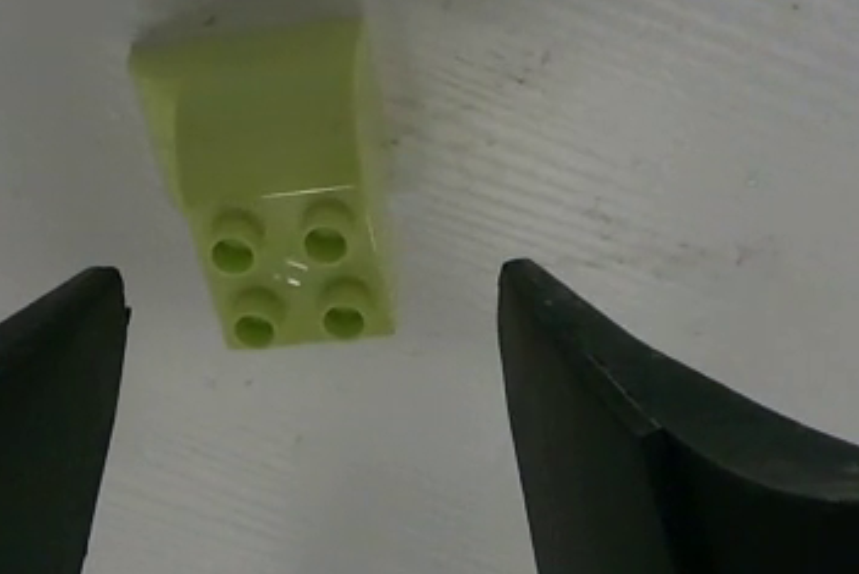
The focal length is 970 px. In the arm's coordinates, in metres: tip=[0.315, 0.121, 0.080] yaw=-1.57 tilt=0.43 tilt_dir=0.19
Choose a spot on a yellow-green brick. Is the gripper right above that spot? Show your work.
Yellow-green brick: at (267, 181)
Where the gripper would land: (318, 245)
Gap right in the image ≈ -0.008 m
Gap up in the image ≈ 0.010 m
Image right, in the arm's axes = (cos(yaw), sin(yaw)) = (cos(-1.57), sin(-1.57)) = (0.001, -1.000)
Image up, in the arm's axes = (-sin(yaw), cos(yaw)) = (1.000, 0.001)
Move = gap right × image right + gap up × image up = -0.008 × (0.001, -1.000) + 0.010 × (1.000, 0.001) = (0.010, 0.008) m
Target = tip + move = (0.315, 0.121) + (0.010, 0.008) = (0.325, 0.129) m
Distance to move = √(0.010² + 0.008²) = 0.013 m
Lined up (within 0.02 m)? 0.013 < 0.02, so yes
